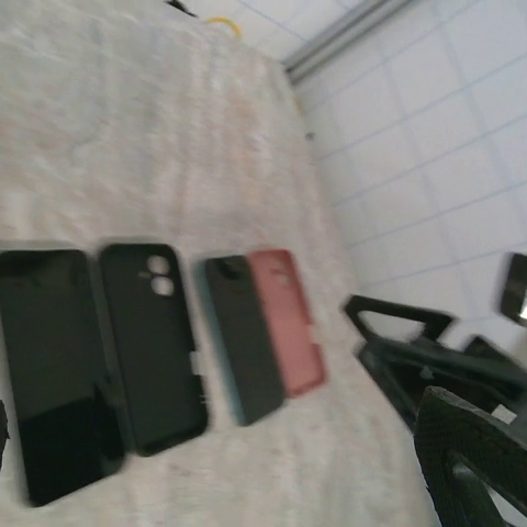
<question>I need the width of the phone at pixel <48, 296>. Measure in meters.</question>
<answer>approximately 0.06 m</answer>
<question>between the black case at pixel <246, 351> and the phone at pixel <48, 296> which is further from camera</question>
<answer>the black case</answer>
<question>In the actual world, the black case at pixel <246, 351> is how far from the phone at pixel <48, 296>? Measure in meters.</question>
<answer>approximately 0.18 m</answer>
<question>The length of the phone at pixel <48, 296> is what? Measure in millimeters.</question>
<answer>approximately 143 mm</answer>
